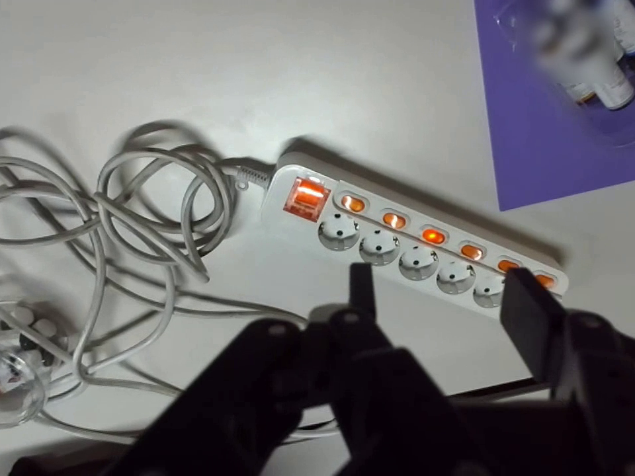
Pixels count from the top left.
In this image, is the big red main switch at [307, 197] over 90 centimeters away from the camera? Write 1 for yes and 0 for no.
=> 0
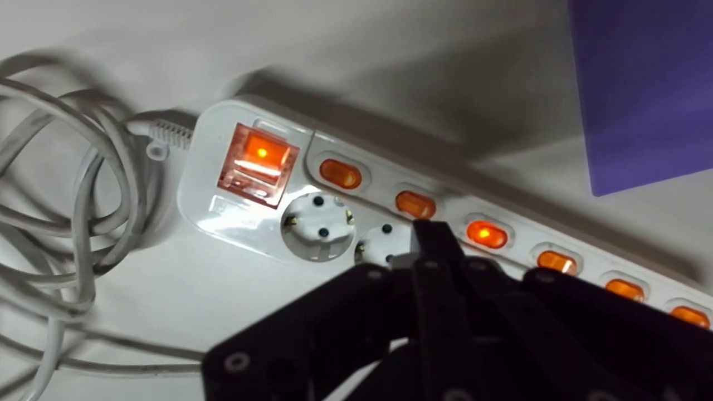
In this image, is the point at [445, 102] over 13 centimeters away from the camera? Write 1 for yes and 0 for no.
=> 1
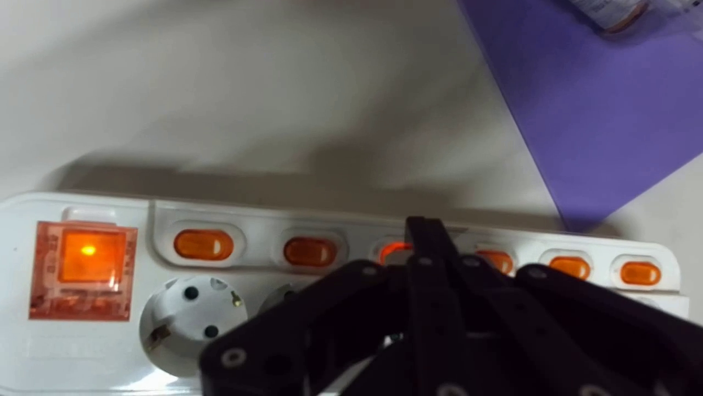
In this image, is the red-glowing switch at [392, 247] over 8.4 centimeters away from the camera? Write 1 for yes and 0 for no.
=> 1
